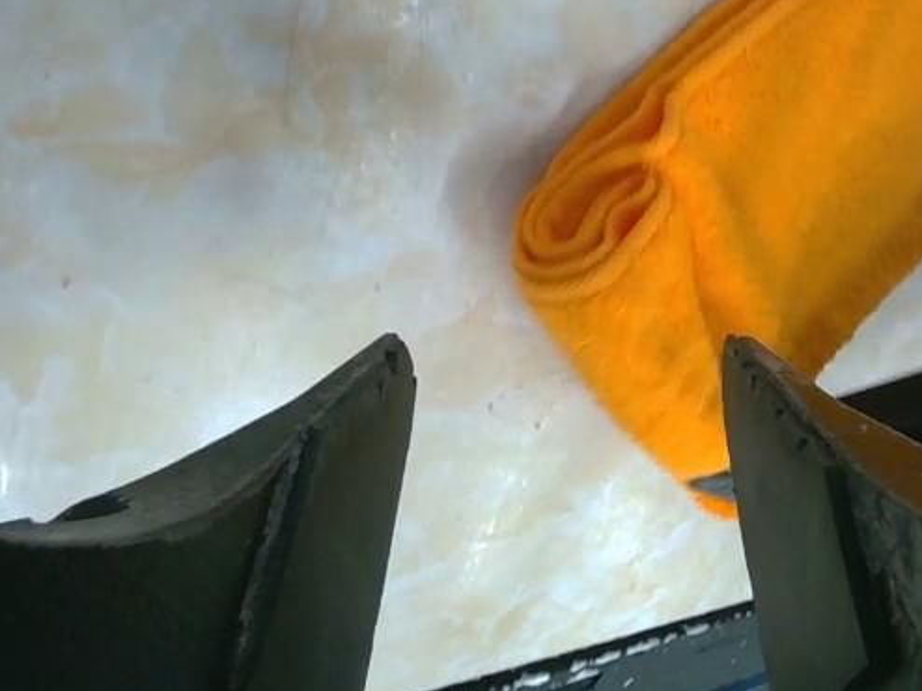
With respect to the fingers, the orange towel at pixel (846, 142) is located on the right.
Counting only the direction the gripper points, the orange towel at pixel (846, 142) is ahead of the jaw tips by 9.4 centimeters.
